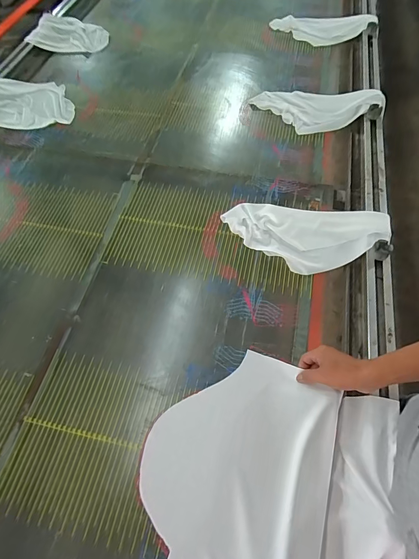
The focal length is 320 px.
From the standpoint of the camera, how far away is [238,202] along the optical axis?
83.6 cm

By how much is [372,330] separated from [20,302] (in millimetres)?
753

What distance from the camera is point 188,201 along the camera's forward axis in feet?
2.786

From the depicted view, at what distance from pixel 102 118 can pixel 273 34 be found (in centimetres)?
74.2

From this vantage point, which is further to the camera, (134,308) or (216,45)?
(216,45)

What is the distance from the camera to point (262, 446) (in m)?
0.568

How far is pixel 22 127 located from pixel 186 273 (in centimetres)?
78.6

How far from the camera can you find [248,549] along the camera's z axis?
491 millimetres

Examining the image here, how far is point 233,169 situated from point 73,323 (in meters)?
0.591

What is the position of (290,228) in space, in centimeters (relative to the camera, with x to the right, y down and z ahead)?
(19.7, -12.5, 77.8)

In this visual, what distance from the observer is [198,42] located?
126.1 centimetres

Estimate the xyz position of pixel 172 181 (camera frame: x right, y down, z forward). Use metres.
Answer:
(-0.108, -0.282, 0.917)

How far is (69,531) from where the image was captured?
20.07 inches

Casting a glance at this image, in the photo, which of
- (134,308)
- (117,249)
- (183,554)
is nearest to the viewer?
(183,554)

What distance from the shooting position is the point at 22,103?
1095 mm

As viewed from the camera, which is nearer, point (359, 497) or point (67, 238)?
point (359, 497)

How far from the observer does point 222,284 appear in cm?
72.4

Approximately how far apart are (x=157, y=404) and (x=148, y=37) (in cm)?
142.1

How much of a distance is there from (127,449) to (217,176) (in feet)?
2.294

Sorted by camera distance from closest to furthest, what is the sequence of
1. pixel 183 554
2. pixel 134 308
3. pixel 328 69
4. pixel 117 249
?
pixel 183 554, pixel 134 308, pixel 117 249, pixel 328 69

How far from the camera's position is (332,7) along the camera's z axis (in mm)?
1426

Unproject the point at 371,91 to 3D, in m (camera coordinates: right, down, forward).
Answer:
(0.510, -0.593, 1.008)

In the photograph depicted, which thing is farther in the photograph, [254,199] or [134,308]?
[254,199]
